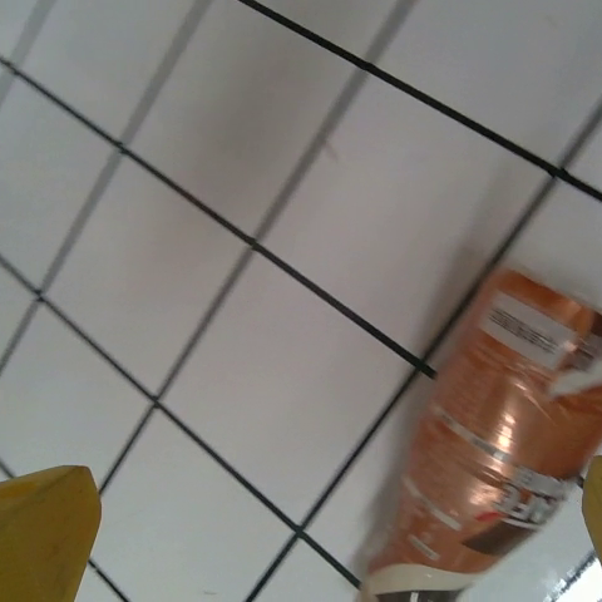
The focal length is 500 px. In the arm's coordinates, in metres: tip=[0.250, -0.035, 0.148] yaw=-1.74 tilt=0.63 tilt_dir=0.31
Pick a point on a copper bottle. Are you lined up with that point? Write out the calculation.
Copper bottle: pixel (502, 440)
Spot straight below the gripper: (416, 422)
Error right in the picture ~ 0.029 m
Error up in the picture ~ -0.004 m
Picture right, in the arm's axes = (cos(yaw), sin(yaw)) = (cos(-1.74), sin(-1.74)) = (-0.168, -0.986)
Picture up, in the arm's axes = (-sin(yaw), cos(yaw)) = (0.986, -0.168)
Move = error right * picture right + error up * picture up = 0.029 * (-0.168, -0.986) + (-0.004) * (0.986, -0.168) = (-0.009, -0.028) m
New position = tip + move = (0.250, -0.035) + (-0.009, -0.028) = (0.241, -0.063) m
Distance to move = sqrt((-0.009)**2 + (-0.028)**2) = 0.029 m
Lined up (within 0.02 m)? 0.029 >= 0.02, so no
